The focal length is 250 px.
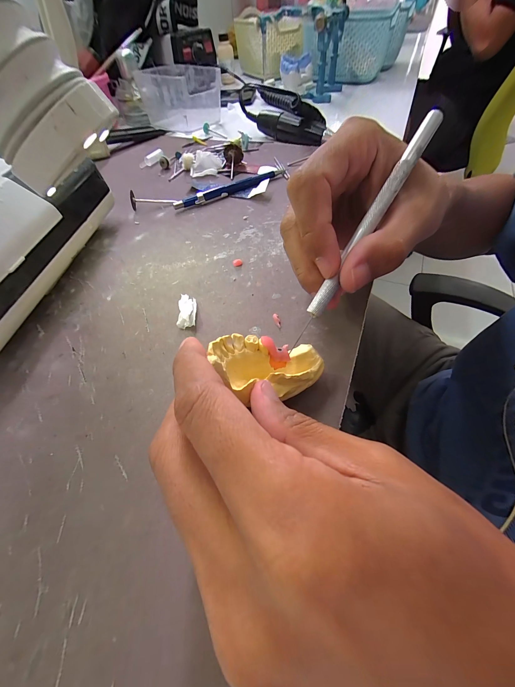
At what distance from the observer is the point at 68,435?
5.35 inches

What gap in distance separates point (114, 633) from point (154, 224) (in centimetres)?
28.1

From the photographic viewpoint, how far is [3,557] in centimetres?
10.8

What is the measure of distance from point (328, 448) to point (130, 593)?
3.90 inches

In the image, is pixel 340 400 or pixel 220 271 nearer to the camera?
pixel 340 400

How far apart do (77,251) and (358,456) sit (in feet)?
0.82

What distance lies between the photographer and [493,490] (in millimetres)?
229

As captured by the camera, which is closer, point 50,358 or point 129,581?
point 129,581

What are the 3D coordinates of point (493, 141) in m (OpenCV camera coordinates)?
(0.942, -0.808, 0.988)

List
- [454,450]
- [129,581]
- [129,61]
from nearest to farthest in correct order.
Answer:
[129,581], [454,450], [129,61]

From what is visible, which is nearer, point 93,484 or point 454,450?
point 93,484

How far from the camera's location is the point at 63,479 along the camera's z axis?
124 millimetres

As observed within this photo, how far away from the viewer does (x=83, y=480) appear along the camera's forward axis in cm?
12.3

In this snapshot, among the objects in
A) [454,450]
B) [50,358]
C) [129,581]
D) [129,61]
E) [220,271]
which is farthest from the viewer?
[129,61]

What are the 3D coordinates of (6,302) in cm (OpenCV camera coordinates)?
(-15.5, -2.6, 15.3)

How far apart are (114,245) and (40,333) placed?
4.13 inches

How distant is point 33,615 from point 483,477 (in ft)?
1.14

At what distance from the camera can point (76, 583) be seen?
10.2 cm

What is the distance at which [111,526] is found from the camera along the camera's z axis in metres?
0.11

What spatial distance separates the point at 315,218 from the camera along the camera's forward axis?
0.372ft

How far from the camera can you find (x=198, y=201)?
0.846 feet

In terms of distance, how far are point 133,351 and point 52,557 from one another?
0.10 meters

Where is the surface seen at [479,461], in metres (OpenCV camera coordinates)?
(0.236, 0.126, 0.263)
